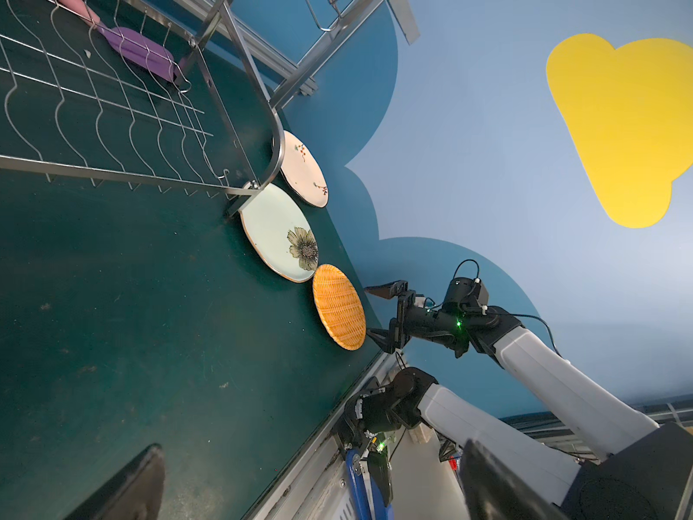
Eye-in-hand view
| the point at <566, 420> observed depth | 35 centimeters |
| direct distance the point at <598, 95>–the point at <328, 124> | 56 centimeters |
| camera-nearest of the point at <347, 379> and the point at <598, 95> | the point at <347, 379> |
